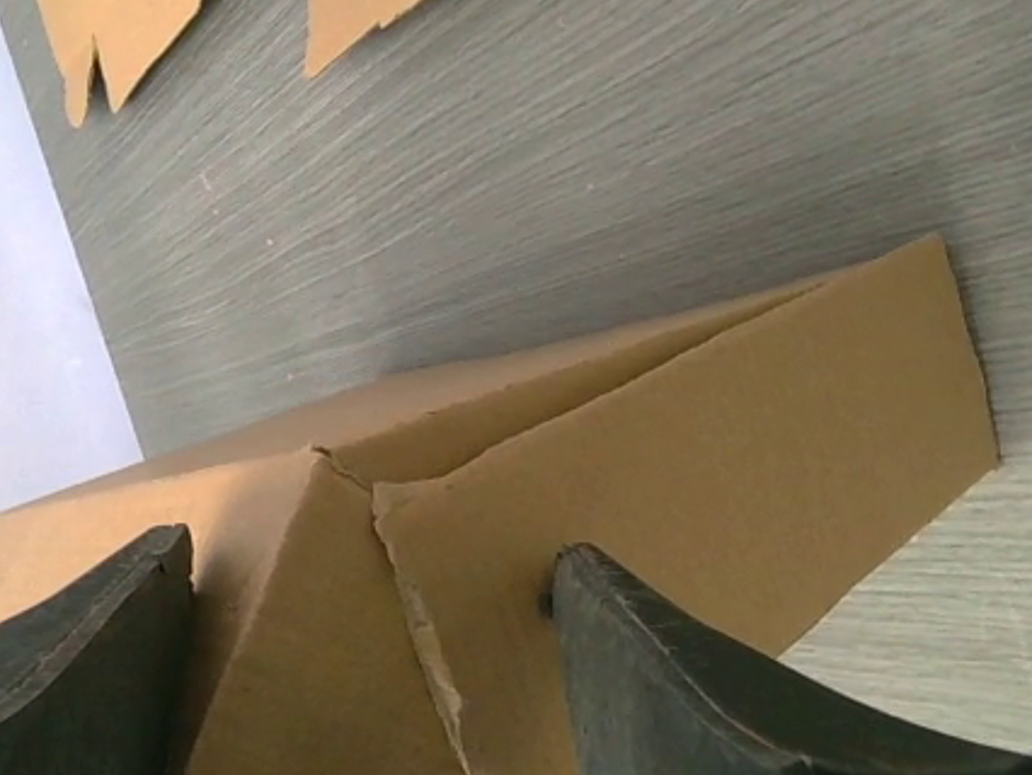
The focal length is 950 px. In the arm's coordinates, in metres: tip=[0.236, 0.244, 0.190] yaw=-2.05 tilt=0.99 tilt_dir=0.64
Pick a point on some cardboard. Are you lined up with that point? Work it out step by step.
Cardboard: pixel (749, 446)
Where the gripper would land, going straight down: (934, 324)
Error right in the picture ≈ 0.014 m, ignoring height (the point only appears left of the landing spot because of the viewpoint)
Error up in the picture ≈ 0.003 m
Picture right, in the arm's axes = (cos(yaw), sin(yaw)) = (cos(-2.05), sin(-2.05)) = (-0.461, -0.887)
Picture up, in the arm's axes = (-sin(yaw), cos(yaw)) = (0.887, -0.461)
Move = error right * picture right + error up * picture up = 0.014 * (-0.461, -0.887) + 0.003 * (0.887, -0.461) = (-0.004, -0.014) m
New position = tip + move = (0.236, 0.244) + (-0.004, -0.014) = (0.232, 0.230) m
Distance to move = sqrt((-0.004)^2 + (-0.014)^2) = 0.015 m
Lined up (within 0.02 m)? 0.015 < 0.02, so yes
